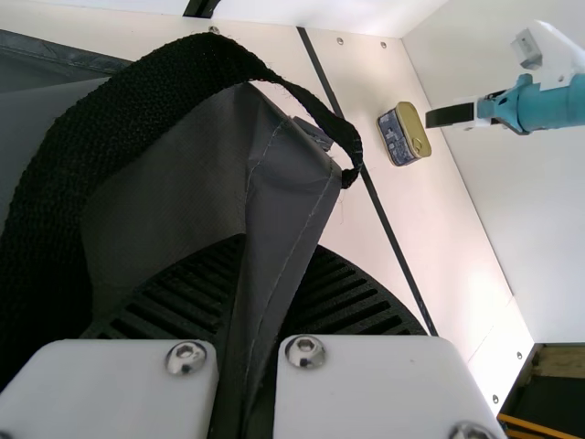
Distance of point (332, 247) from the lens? 46.6 cm.
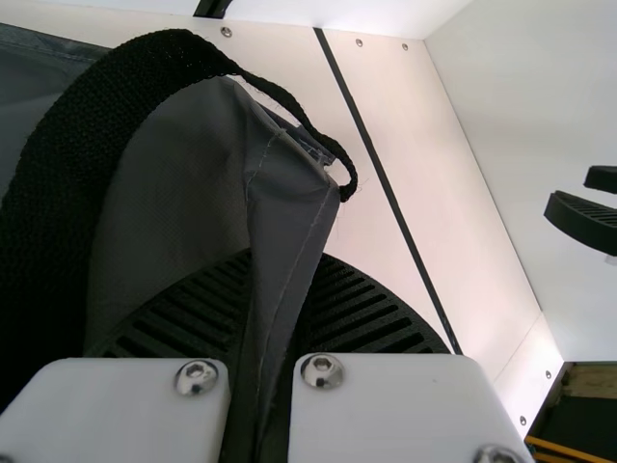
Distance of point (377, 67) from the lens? 61.8 cm.
